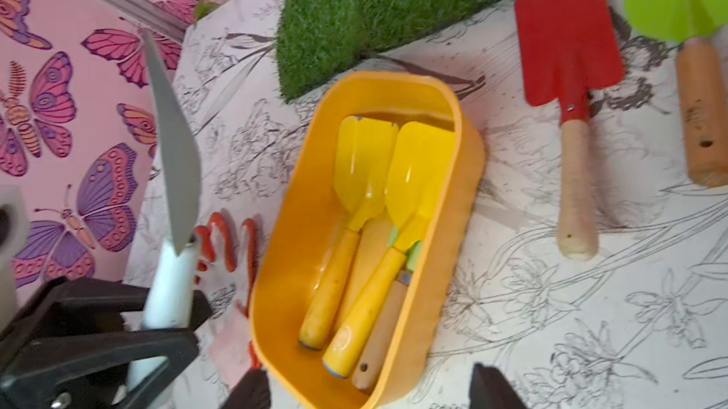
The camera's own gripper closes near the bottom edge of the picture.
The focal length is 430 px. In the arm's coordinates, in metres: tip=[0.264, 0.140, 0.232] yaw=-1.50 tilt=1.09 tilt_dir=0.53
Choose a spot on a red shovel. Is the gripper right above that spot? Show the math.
Red shovel: at (565, 26)
Spot straight below the gripper: (621, 385)
Gap right in the image: about 0.016 m, ignoring height (the point only appears left of the landing spot because of the viewpoint)
Gap up in the image: about 0.223 m
Image right, in the arm's axes = (cos(yaw), sin(yaw)) = (cos(-1.50), sin(-1.50)) = (0.071, -0.997)
Image up, in the arm's axes = (-sin(yaw), cos(yaw)) = (0.997, 0.071)
Move = gap right * image right + gap up * image up = 0.016 * (0.071, -0.997) + 0.223 * (0.997, 0.071) = (0.223, 0.000) m
Goal = tip + move = (0.264, 0.140) + (0.223, 0.000) = (0.487, 0.140) m
Distance to move = sqrt(0.223^2 + 0.000^2) = 0.223 m
Lined up (within 0.02 m)? 0.223 >= 0.02, so no
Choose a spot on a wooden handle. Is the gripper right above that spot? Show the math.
Wooden handle: at (713, 169)
Spot straight below the gripper: (621, 385)
Gap right in the image: about 0.072 m
Gap up in the image: about 0.094 m
Image right, in the arm's axes = (cos(yaw), sin(yaw)) = (cos(-1.50), sin(-1.50)) = (0.071, -0.997)
Image up, in the arm's axes = (-sin(yaw), cos(yaw)) = (0.997, 0.071)
Move = gap right * image right + gap up * image up = 0.072 * (0.071, -0.997) + 0.094 * (0.997, 0.071) = (0.099, -0.065) m
Goal = tip + move = (0.264, 0.140) + (0.099, -0.065) = (0.363, 0.075) m
Distance to move = sqrt(0.099^2 + (-0.065)^2) = 0.118 m
Lined up (within 0.02 m)? 0.118 >= 0.02, so no
